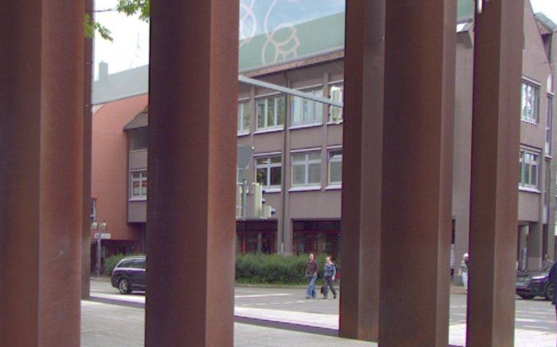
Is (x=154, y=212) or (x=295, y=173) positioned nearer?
(x=154, y=212)

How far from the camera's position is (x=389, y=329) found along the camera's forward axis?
9.03 m

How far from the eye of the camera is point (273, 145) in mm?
42906

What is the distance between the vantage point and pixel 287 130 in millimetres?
42233

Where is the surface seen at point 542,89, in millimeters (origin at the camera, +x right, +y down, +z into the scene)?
(14038, -4201, 42562)

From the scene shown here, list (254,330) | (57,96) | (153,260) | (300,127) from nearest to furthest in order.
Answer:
(57,96)
(153,260)
(254,330)
(300,127)

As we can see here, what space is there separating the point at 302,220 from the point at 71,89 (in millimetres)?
40092

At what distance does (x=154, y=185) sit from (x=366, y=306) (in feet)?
19.7

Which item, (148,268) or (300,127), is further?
(300,127)

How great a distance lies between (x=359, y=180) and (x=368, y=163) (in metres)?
0.30

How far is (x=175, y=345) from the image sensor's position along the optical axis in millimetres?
5721

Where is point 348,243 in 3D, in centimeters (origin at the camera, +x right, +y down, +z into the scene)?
(108, 108, 1137)

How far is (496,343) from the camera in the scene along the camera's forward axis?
389 inches

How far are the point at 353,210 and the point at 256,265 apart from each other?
2537cm

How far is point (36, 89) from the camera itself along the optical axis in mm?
4430

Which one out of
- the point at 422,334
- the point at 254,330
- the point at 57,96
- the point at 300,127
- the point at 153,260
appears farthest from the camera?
the point at 300,127

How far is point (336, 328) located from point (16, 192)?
27.1 ft

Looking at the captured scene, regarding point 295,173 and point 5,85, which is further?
point 295,173

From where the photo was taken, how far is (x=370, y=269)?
11.3 m

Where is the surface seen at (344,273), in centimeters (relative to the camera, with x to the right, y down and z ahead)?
(102, 155, 1134)

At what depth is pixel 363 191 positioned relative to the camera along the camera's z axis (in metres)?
11.3

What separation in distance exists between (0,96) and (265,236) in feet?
154

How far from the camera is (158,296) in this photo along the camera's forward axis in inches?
233
